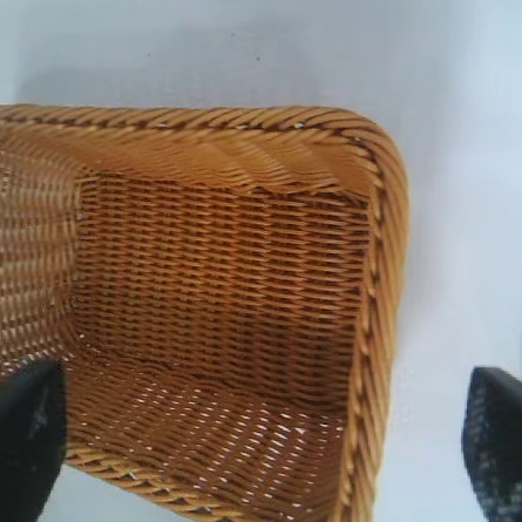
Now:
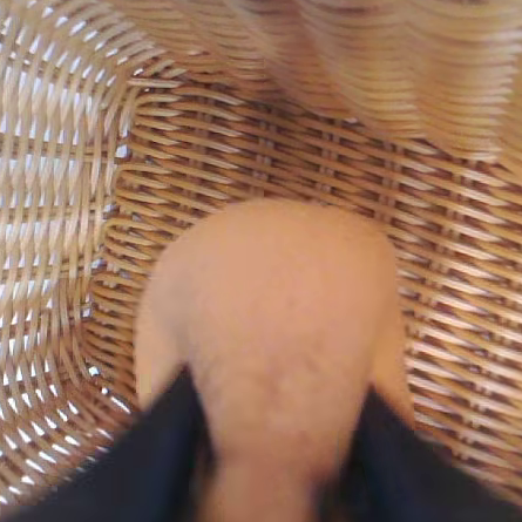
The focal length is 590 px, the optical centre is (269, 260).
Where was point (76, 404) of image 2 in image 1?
[73, 353]
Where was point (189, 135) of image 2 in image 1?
[106, 201]
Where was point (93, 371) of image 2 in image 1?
[81, 336]
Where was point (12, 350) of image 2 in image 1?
[35, 327]
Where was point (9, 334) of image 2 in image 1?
[33, 319]
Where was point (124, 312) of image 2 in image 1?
[91, 299]
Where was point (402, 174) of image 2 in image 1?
[198, 201]
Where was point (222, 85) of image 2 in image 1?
[116, 174]
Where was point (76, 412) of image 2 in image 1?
[73, 356]
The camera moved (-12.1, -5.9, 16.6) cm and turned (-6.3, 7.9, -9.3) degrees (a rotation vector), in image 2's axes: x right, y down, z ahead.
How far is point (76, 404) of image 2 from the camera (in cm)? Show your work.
Match in image 1: (73, 353)
Lens distortion: small
With the camera's turn undone = (73, 353) rotated by (6.3, -7.9, 9.3) degrees = (-28, 250)
Disparity in y = 250 - 404 = -154 px
Pixels from centre = 250 - 260 = -10 px
Depth = (focal length × move down - pixels from centre × move ahead) / disparity = (590 × (-5.9) - (-10) × 16.6) / (-154) = (-3481 - (-166)) / (-154) = -3315 / (-154) = 21.5 cm
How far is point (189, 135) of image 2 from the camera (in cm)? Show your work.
Match in image 1: (106, 201)
Lens distortion: small
With the camera's turn undone = (106, 201) rotated by (6.3, -7.9, 9.3) degrees = (29, 96)
Disparity in x = 29 - 189 = -160 px
Pixels from centre = 29 - 269 = -240 px
Depth = (focal length × move right - pixels from centre × move ahead) / disparity = (590 × (-12.1) - (-240) × 16.6) / (-160) = (-7139 - (-3984)) / (-160) = -3155 / (-160) = 19.7 cm
